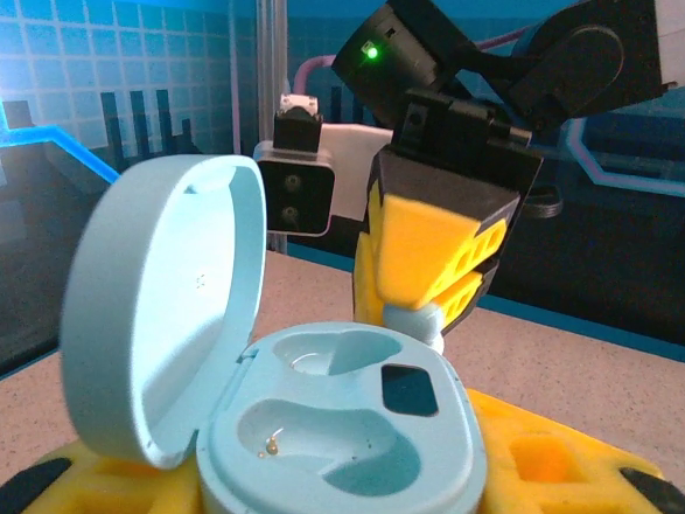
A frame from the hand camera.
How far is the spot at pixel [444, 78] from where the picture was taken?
261 mm
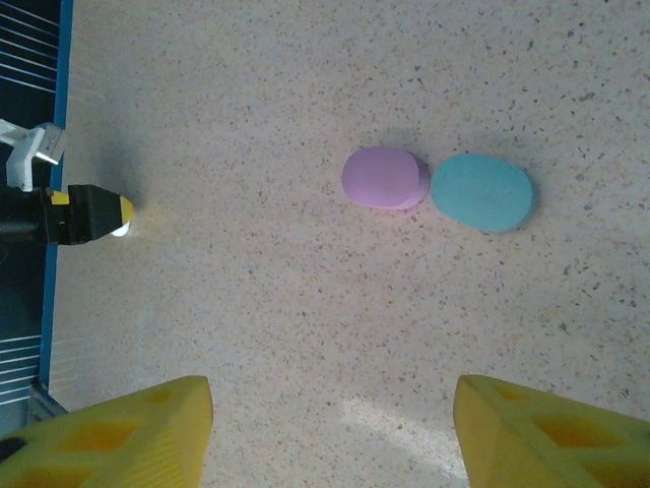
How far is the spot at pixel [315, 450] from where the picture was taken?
325 mm
